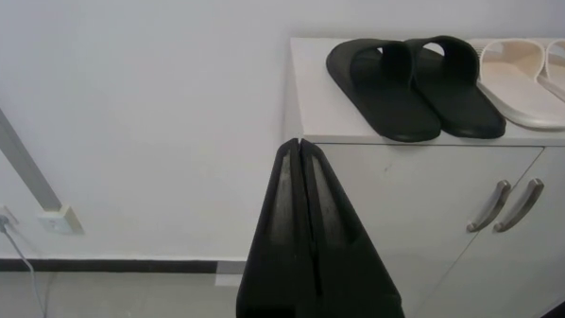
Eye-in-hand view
Weighing the shut doors at (399, 211) against pixel (54, 113) for camera distance, the nearer is the shut doors at (399, 211).
Weighing pixel (13, 225) against pixel (101, 98) for camera distance, the nearer is pixel (101, 98).
Weighing pixel (57, 232) against pixel (424, 166) for camera distance, the nearer is pixel (424, 166).
The camera depth at pixel (526, 172) is 32 cm.
From the lens, pixel (378, 219) is about 35 cm away.
Between the shut doors at (399, 211) and pixel (424, 166), the distance is 7 cm.
